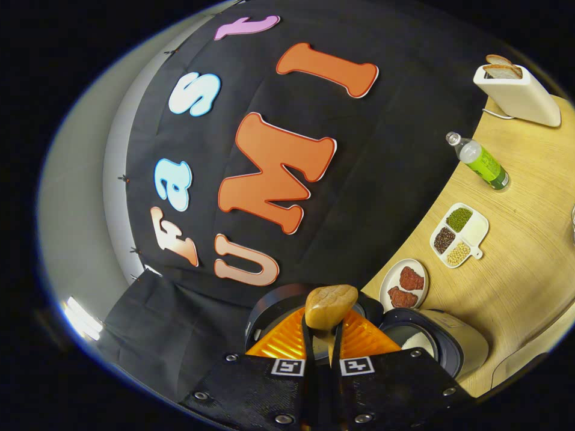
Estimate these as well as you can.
- Find the depth of the spot at pixel (196, 253). In cm, please. A rough figure will do. Leave out the unit.
= 89
- Where along the depth axis is the spot at pixel (390, 94), counting from the camera? In cm, please. A rough figure will do. Leave out the unit.
= 38
- How far does the camera sit from the spot at pixel (458, 126)? In cm, please. A rough figure will do. Leave out the unit.
= 36
- What is the depth separation between the spot at pixel (398, 115) and the spot at pixel (220, 336), the farther of the two? In cm, please. A rough figure will do. Leave out the unit.
= 39
